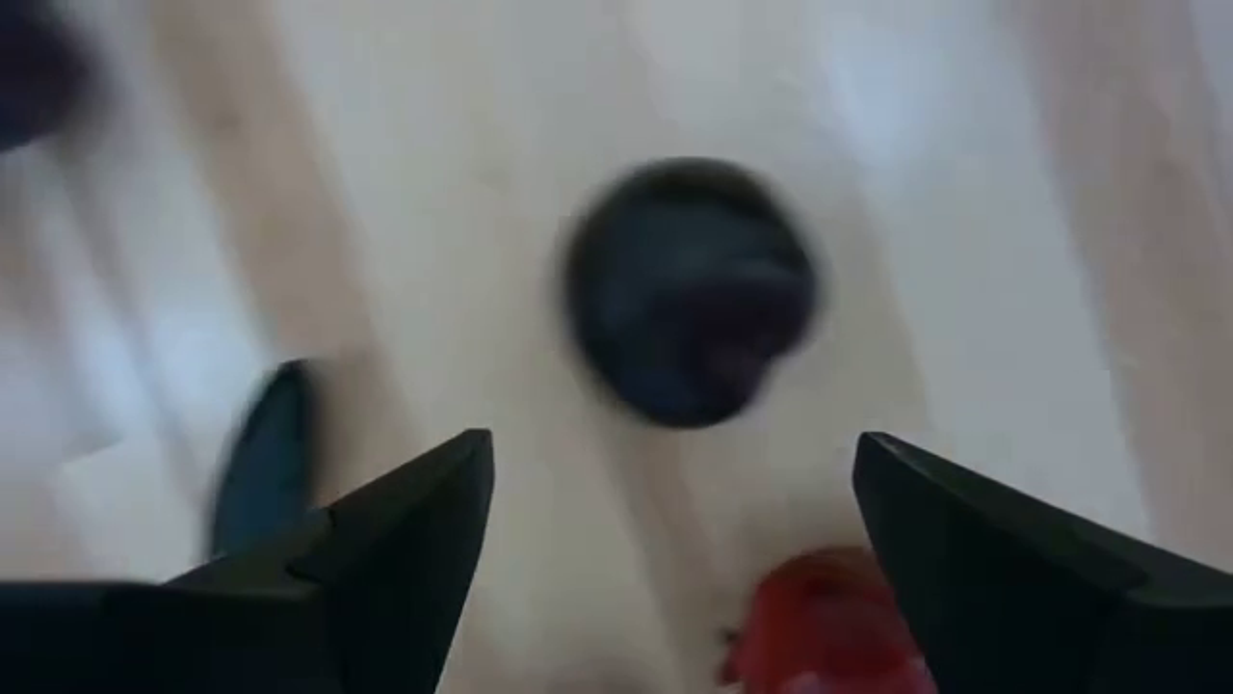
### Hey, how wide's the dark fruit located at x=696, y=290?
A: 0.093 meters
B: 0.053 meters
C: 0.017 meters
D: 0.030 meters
B

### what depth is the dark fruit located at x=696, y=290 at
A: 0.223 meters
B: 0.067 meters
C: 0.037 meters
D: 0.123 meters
D

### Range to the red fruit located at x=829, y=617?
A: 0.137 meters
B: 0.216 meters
A

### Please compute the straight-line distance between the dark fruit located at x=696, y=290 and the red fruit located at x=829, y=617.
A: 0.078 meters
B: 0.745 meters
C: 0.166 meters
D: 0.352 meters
A

